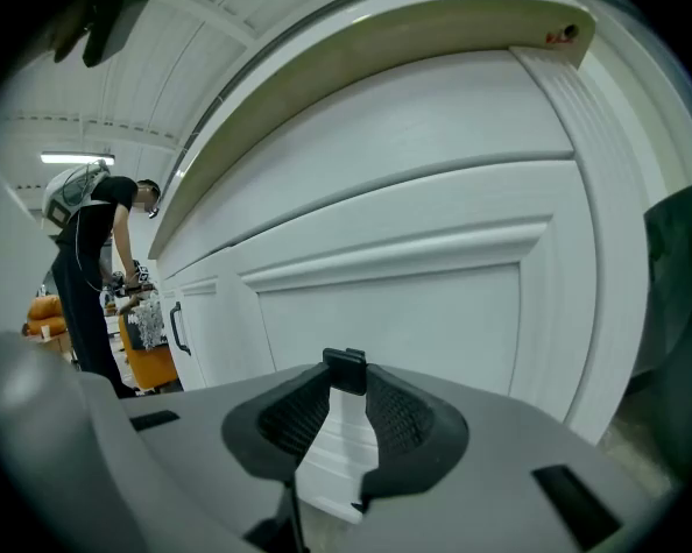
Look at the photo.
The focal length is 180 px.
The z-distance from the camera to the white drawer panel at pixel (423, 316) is 8.9 centimetres.
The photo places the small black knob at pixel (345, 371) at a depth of 11.0 centimetres.
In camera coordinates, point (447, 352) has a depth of 8.4 centimetres.
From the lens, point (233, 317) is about 17.7 centimetres away.
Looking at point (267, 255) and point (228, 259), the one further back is point (228, 259).
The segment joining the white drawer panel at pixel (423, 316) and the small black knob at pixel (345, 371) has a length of 6.4 centimetres.
